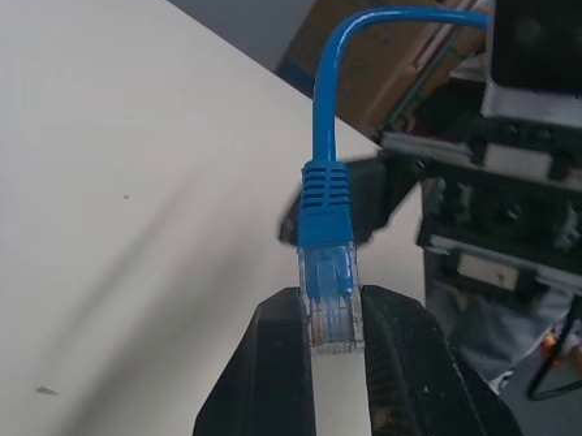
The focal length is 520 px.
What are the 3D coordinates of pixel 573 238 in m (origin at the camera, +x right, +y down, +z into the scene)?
(0.088, 0.007, 0.159)

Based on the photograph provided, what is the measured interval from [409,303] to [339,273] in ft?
0.06

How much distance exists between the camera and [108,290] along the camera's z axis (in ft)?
0.71

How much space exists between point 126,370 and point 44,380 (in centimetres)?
3.0

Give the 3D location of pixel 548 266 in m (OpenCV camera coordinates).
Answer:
(0.081, 0.015, 0.161)

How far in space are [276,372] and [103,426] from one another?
12.8 centimetres

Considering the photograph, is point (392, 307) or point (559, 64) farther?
point (559, 64)

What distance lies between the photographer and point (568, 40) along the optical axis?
151 millimetres

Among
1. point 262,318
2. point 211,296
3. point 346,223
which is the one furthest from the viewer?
point 211,296

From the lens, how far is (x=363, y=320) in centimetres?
8.9

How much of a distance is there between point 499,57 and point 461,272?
71 millimetres

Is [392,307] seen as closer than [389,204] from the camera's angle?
Yes

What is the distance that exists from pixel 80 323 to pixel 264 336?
146 mm

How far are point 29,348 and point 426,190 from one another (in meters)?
0.15

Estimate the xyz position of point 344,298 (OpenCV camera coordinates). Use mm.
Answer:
(10, 15, 96)

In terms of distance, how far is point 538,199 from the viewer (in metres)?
0.16

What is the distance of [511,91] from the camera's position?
17.2 centimetres

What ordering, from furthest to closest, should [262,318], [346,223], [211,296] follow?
[211,296], [346,223], [262,318]

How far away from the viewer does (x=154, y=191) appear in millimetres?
293

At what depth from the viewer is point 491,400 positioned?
64mm

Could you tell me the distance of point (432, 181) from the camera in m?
0.19

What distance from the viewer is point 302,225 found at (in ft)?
0.34

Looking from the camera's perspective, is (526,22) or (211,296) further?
(211,296)
